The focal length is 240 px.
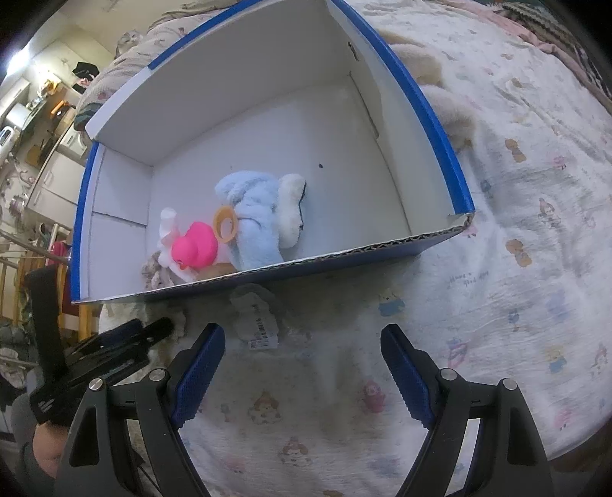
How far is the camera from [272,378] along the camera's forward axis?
18.1 centimetres

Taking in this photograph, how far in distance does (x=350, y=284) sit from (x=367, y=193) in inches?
3.05

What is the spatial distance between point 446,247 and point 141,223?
0.367 metres

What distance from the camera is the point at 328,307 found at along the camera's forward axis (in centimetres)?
18.4

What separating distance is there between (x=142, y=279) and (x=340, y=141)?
299mm

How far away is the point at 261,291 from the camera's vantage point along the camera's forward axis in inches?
6.99

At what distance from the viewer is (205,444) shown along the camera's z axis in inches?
6.94

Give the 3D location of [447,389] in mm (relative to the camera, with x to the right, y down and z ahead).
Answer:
(49, 43, 62)

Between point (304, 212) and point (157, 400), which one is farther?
point (304, 212)

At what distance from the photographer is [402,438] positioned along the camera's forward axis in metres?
0.130

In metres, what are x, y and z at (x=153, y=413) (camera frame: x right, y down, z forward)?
(-0.046, 0.045, 0.050)

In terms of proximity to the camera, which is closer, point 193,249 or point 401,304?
point 401,304

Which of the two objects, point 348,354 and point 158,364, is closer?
point 348,354

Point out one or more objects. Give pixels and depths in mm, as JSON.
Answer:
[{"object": "cartoon-print blanket", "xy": [497, 229], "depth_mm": 148}, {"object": "light blue plush toy", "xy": [256, 222], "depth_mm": 150}, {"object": "printed barcode tag", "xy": [254, 314], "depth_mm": 188}]

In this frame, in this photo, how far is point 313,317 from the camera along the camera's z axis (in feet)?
0.609

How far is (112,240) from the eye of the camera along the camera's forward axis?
22.5cm

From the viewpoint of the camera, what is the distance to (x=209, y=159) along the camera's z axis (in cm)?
25.2

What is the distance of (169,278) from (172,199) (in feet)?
0.360
